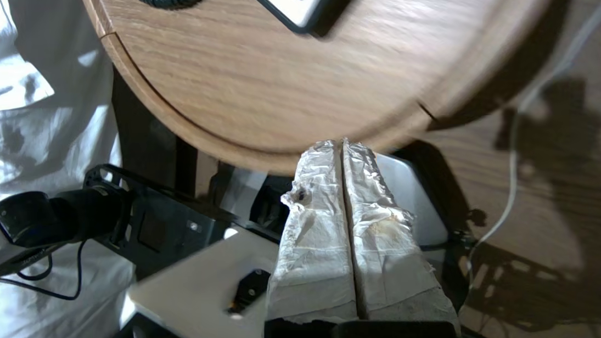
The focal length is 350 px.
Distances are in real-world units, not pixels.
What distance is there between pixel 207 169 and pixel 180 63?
0.730 meters

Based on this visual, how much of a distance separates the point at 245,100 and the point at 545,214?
0.765m

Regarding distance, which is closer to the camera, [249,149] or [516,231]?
[249,149]

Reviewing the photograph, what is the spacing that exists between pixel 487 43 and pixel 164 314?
0.338 metres

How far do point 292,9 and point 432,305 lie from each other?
8.11 inches

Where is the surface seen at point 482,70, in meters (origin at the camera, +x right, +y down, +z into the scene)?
(0.110, -0.059, 0.210)

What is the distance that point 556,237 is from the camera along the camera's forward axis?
0.764m

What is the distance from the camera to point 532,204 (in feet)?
2.537

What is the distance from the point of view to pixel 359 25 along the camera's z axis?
0.789ft

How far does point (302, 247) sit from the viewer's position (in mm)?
84

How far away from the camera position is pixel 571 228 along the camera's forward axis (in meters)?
0.748

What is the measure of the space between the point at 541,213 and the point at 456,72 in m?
0.722

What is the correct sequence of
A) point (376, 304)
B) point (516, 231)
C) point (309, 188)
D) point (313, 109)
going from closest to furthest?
point (376, 304), point (309, 188), point (313, 109), point (516, 231)

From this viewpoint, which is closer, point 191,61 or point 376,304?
point 376,304

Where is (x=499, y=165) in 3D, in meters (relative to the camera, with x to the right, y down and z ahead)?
(0.450, -0.008, 0.786)

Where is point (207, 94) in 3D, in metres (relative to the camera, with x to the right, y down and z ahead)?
(-0.085, -0.068, 0.323)

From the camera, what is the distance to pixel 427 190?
634 millimetres

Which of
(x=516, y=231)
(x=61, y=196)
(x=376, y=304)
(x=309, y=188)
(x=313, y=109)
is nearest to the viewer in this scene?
(x=376, y=304)

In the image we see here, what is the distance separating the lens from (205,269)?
1.363ft

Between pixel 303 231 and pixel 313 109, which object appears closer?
pixel 303 231

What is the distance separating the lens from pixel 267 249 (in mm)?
510

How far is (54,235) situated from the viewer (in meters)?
0.498

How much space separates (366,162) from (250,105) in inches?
8.38
